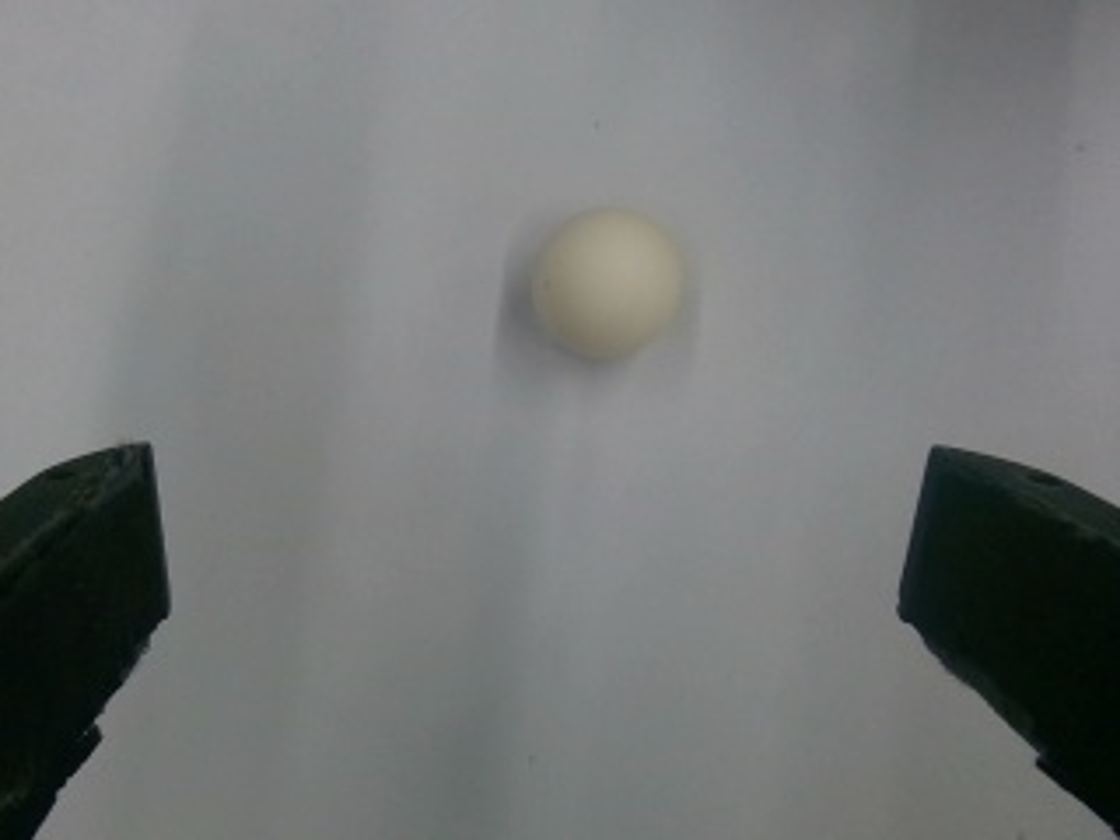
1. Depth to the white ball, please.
19.1 cm.
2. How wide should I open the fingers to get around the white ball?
3.8 cm.
